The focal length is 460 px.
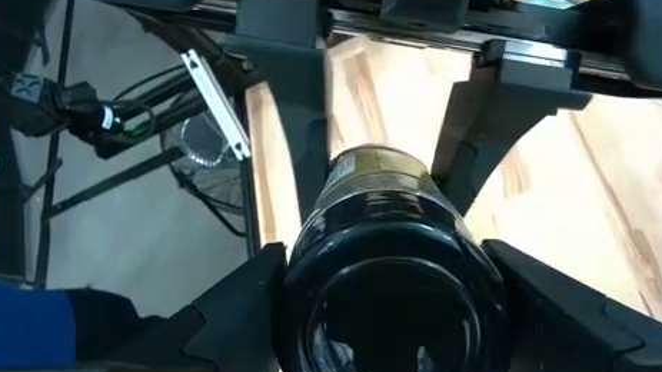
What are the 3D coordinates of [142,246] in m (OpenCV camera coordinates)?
(-0.748, 0.242, 1.867)

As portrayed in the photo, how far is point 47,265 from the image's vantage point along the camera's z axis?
210.6 cm

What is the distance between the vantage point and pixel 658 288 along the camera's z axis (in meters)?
0.37

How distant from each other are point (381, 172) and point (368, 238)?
0.04 metres

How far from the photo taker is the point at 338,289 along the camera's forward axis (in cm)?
8.4

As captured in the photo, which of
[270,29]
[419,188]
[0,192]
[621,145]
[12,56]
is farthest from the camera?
[12,56]

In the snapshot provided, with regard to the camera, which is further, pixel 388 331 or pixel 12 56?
pixel 12 56

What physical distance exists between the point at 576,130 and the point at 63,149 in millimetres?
2506

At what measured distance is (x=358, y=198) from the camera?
10.1 cm

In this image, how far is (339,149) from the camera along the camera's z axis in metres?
0.56

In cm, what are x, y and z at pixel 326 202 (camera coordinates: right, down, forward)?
(-0.1, 0.4, 11.0)

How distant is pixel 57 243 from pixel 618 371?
96.01 inches

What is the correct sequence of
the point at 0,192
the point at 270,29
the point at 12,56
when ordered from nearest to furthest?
1. the point at 270,29
2. the point at 0,192
3. the point at 12,56

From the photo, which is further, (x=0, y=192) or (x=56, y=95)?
(x=0, y=192)

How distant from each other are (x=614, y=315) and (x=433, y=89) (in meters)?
0.49

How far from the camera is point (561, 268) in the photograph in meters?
0.41

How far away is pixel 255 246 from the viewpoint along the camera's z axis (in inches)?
22.55

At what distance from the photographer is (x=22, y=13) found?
2.84 m

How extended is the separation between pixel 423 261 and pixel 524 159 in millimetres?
415

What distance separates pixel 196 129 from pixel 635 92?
1.19 meters

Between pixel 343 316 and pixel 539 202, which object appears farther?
pixel 539 202

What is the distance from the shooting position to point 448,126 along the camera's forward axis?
161mm

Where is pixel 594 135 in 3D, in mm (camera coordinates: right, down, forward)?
(251, -48, 432)
